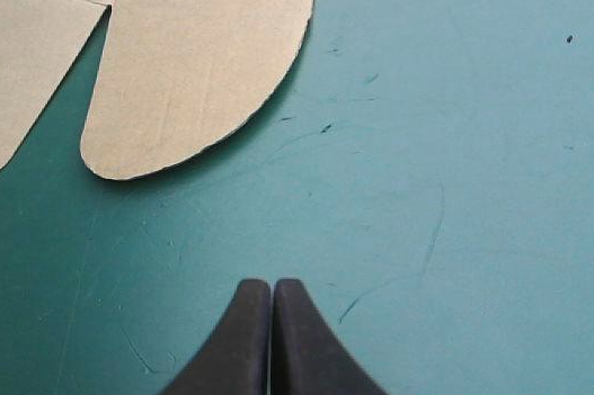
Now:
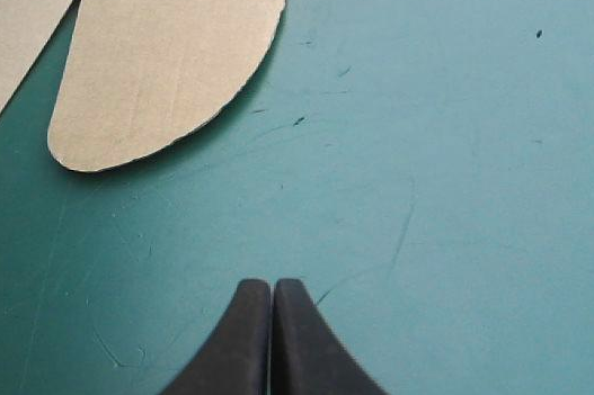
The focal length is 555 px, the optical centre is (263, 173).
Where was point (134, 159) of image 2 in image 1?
[164, 167]
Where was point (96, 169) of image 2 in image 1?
[127, 177]
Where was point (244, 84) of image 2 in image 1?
[271, 93]
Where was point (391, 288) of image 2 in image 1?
[421, 297]
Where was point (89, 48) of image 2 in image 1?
[120, 59]
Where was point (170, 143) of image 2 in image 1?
[199, 151]
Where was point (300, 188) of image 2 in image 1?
[328, 196]
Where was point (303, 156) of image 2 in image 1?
[331, 164]
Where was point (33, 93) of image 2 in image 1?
[65, 103]
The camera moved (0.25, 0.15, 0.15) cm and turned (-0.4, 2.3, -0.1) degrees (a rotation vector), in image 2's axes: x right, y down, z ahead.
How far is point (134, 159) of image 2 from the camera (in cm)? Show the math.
Same point in image 1: (164, 167)
Lens distortion: small
With the camera's turn undone = (164, 167) rotated by (0.4, -2.3, 0.1) degrees = (141, 163)
Parallax in x = 141 - 134 = 7 px, too small to triangulate
Depth by eye ≈ 22.9 cm
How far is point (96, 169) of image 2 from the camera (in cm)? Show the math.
Same point in image 1: (127, 177)
Lens distortion: small
With the camera's turn undone = (127, 177) rotated by (0.4, -2.3, 0.1) degrees = (103, 173)
Parallax in x = 103 - 96 = 7 px, too small to triangulate
Depth by eye ≈ 22.8 cm
